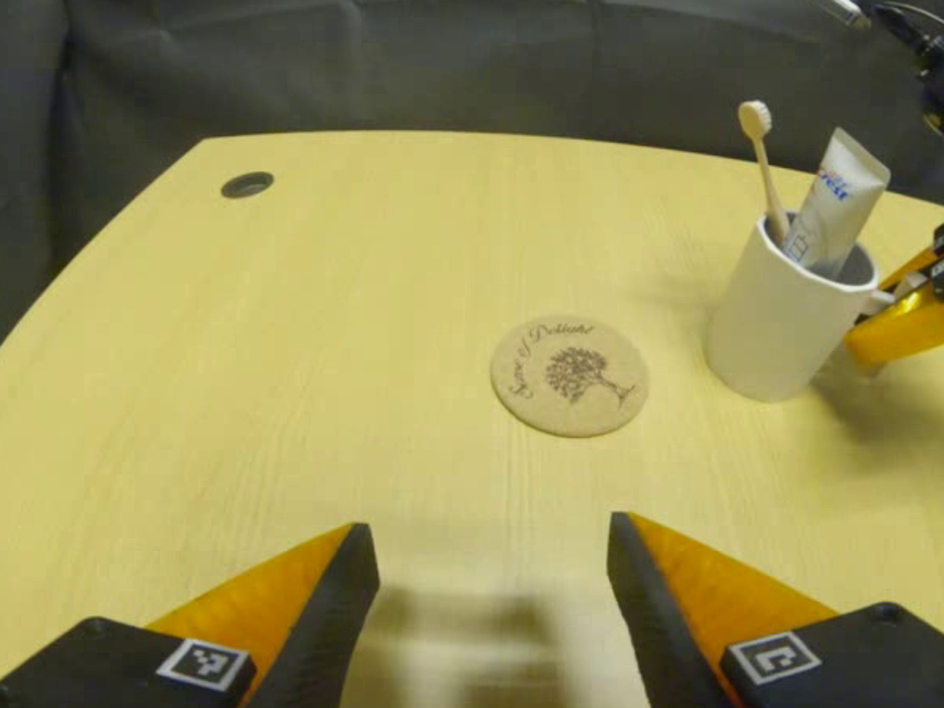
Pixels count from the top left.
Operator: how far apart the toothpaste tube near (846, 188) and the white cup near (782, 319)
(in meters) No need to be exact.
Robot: 0.09 m
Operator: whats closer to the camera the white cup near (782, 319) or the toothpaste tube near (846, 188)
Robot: the toothpaste tube
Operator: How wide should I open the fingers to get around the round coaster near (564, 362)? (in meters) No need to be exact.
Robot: 0.10 m
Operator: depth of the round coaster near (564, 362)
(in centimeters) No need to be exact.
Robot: 31 cm
